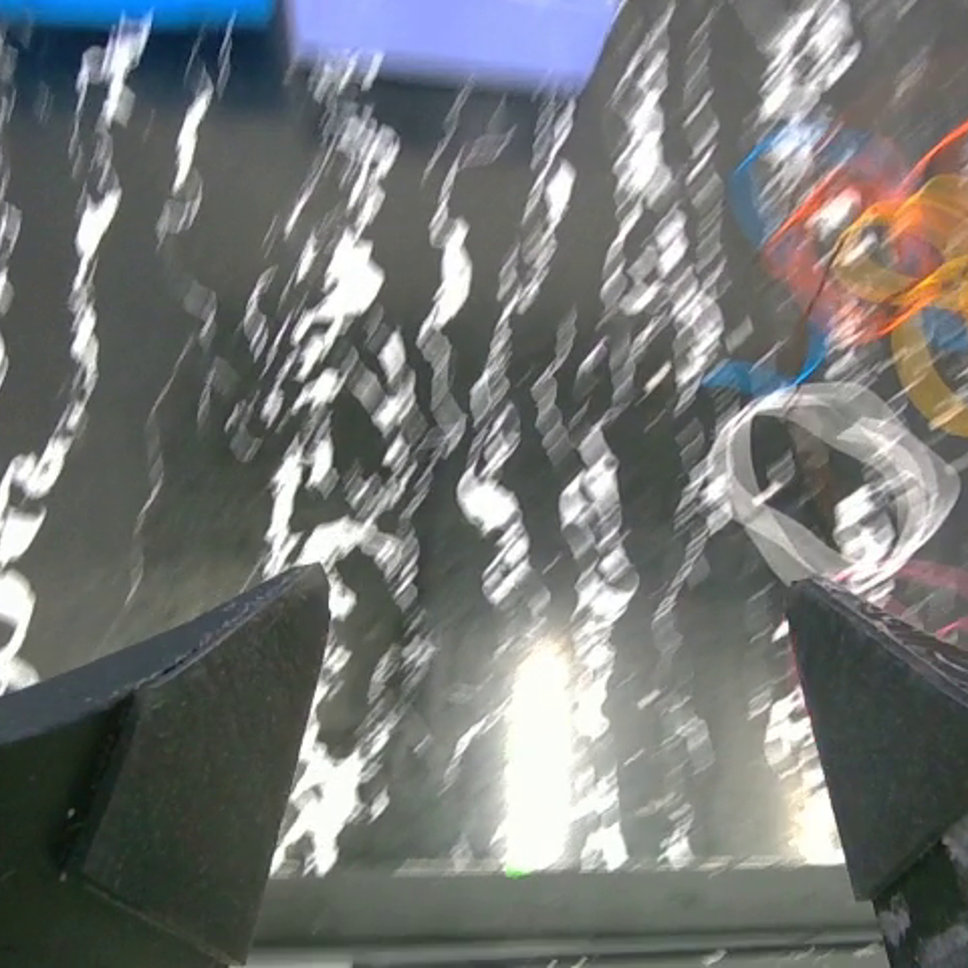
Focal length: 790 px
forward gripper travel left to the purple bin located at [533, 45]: 382 millimeters.
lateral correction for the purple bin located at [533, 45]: Left.
